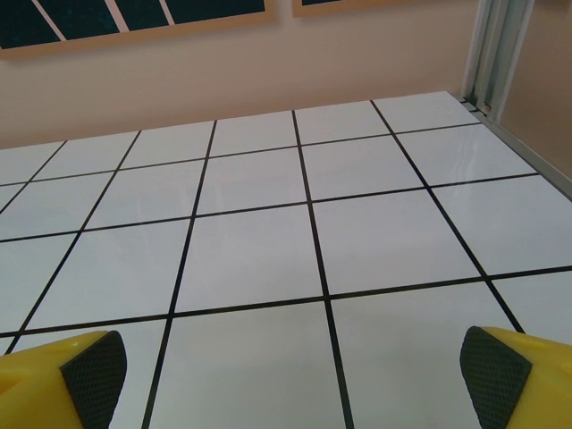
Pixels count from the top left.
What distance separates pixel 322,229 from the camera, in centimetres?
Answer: 27 cm.
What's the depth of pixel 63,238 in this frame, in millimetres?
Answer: 301 mm.
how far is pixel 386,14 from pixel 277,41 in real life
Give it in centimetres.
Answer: 13 cm.
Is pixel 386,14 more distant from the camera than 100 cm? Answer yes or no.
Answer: No.
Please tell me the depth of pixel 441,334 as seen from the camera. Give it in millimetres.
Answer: 196 mm.
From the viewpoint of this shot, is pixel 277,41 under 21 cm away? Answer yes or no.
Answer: No.
